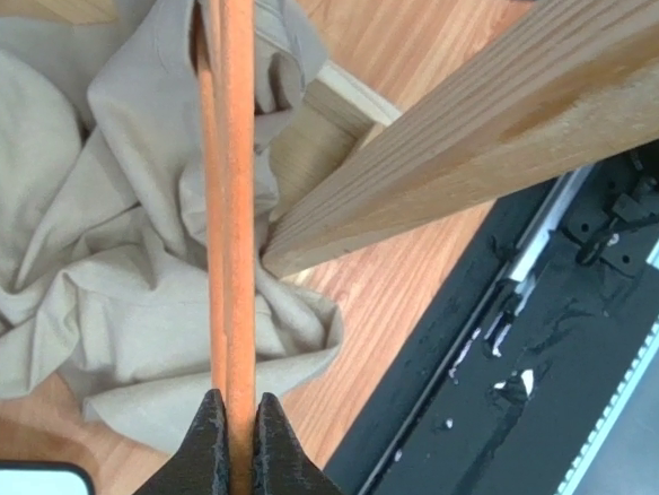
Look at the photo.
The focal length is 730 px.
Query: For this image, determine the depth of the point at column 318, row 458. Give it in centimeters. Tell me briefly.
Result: Looks like 50.8 centimetres.
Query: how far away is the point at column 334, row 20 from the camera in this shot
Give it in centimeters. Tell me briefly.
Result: 55.1 centimetres from the camera.
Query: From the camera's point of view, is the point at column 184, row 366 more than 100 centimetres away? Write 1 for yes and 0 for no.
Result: 0
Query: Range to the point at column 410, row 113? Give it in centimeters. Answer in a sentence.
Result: The point at column 410, row 113 sits about 23.3 centimetres away.
